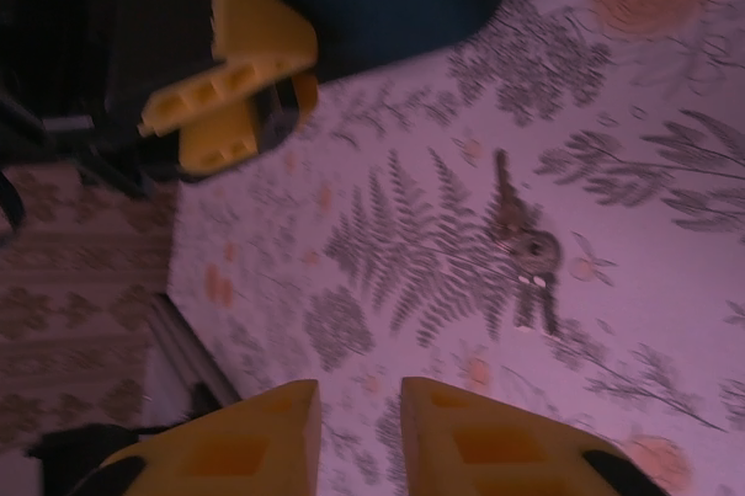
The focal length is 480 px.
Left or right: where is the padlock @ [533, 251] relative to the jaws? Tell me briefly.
Hmm, right.
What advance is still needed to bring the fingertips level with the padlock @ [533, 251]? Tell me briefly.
4 inches from the fingertips.
